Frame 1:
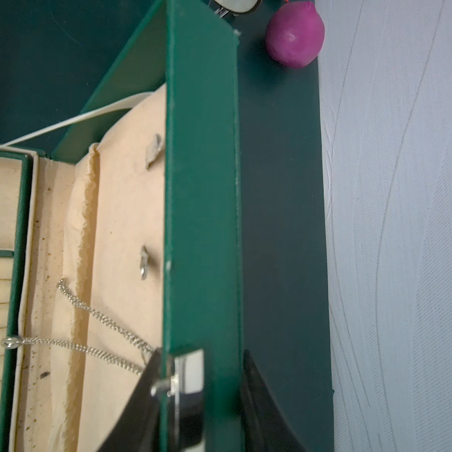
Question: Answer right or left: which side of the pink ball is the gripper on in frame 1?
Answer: Left

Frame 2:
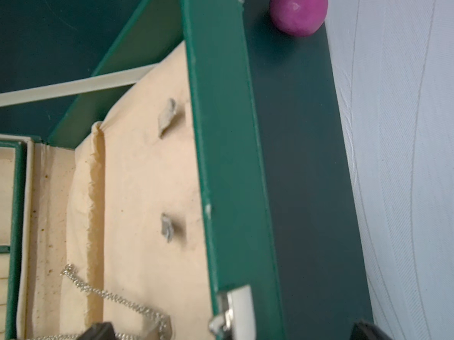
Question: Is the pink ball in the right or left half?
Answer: Right

